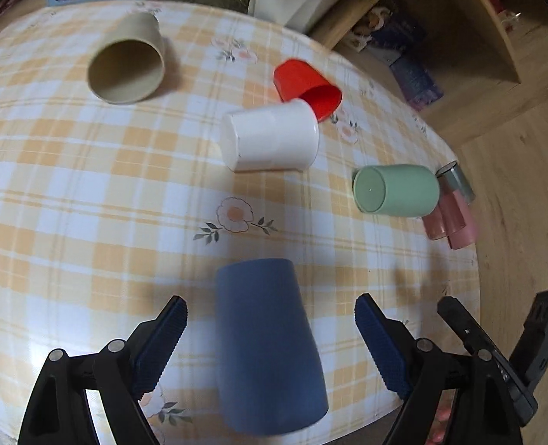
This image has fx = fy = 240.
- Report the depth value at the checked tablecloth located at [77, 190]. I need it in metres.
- approx. 0.137 m
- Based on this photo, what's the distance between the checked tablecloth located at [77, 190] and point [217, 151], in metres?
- approx. 0.127 m
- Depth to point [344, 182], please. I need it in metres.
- approx. 0.267 m
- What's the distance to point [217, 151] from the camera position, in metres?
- approx. 0.203 m
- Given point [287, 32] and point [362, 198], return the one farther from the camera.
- point [287, 32]
